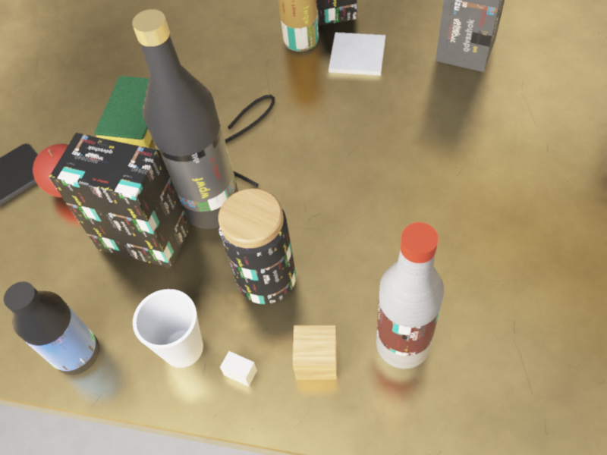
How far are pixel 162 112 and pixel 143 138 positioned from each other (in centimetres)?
23.8

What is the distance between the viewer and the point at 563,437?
0.670 m

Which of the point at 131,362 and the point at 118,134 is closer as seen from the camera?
the point at 131,362

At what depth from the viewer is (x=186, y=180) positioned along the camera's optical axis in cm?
74.5

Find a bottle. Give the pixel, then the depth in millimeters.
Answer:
(183, 126), 670 millimeters

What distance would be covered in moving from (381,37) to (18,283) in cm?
62.1

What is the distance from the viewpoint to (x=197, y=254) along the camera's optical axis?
0.814 metres

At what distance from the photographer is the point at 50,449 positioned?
1516 mm

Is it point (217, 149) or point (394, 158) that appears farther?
point (394, 158)

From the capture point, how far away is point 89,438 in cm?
152.3

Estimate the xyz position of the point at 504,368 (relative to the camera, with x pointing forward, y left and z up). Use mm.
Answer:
(711, -218, -153)

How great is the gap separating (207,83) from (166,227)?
29.3cm

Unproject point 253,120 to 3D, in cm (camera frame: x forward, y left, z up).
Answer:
(92.2, 7.1, 15.1)

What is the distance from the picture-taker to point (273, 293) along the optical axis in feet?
2.446

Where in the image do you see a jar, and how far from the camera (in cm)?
(258, 245), 65.7 cm

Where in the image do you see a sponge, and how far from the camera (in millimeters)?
[125, 113], 907 millimeters

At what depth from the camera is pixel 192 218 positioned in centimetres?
82.1

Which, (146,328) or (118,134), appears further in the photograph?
(118,134)

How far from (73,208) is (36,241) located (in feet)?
0.443

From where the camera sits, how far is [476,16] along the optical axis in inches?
34.03
